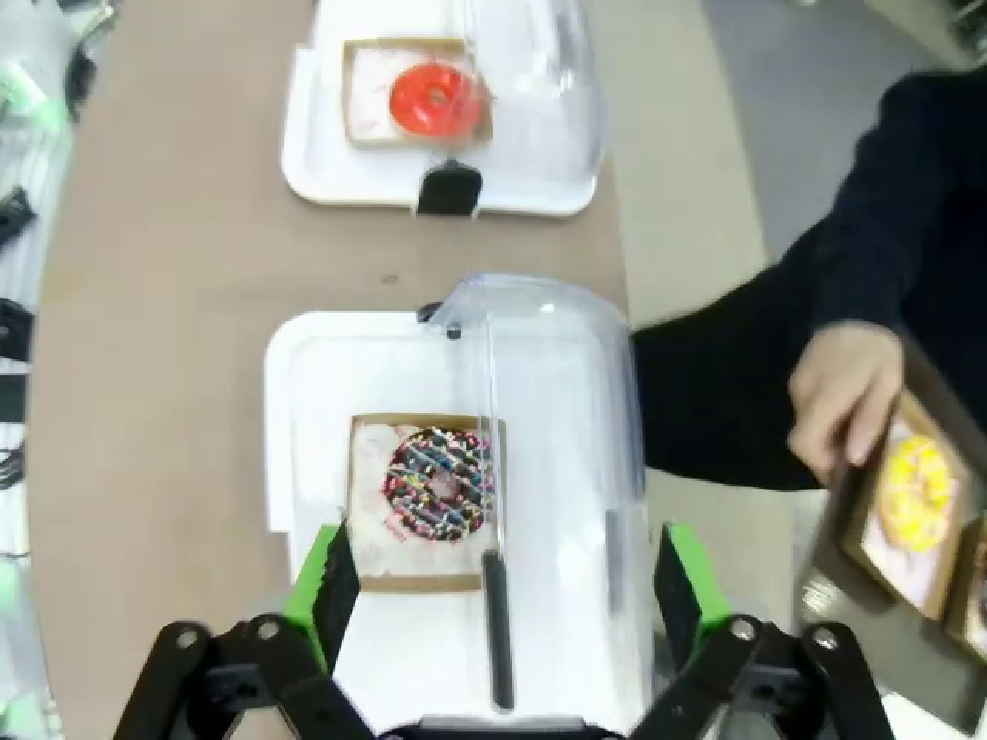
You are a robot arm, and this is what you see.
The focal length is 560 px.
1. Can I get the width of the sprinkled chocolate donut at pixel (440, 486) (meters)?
0.085
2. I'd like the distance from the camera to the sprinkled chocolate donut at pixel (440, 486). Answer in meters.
0.440
